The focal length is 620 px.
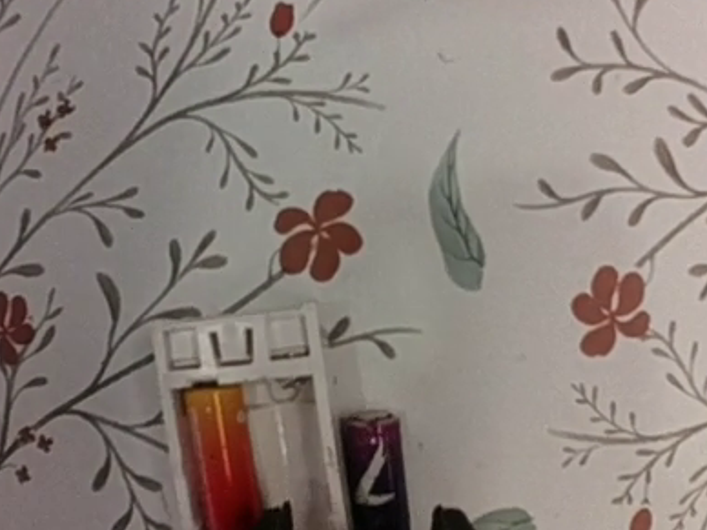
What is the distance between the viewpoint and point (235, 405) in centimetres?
10.3

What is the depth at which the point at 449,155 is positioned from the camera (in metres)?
0.12

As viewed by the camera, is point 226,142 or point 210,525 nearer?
point 210,525

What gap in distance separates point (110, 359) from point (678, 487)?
127mm

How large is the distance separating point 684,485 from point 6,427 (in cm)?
15.2

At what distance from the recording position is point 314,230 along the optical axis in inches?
4.91

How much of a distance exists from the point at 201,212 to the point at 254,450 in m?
0.05

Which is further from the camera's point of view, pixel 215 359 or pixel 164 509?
pixel 164 509

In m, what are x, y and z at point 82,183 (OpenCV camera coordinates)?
(-0.059, -0.017, 0.127)

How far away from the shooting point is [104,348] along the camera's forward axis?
0.12m

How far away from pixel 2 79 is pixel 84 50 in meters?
0.02

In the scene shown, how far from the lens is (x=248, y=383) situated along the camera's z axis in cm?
10.3

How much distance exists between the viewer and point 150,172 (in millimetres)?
126

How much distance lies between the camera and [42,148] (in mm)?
127

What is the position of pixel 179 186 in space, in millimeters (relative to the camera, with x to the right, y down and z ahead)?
(-36, -16, 126)

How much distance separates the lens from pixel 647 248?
12.3 centimetres

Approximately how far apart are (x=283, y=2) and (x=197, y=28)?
0.02 m

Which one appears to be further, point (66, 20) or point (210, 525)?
point (66, 20)

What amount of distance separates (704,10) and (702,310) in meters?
0.07

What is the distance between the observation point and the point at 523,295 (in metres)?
0.12

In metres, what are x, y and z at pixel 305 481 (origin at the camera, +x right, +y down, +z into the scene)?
(-0.009, 0.039, 0.106)
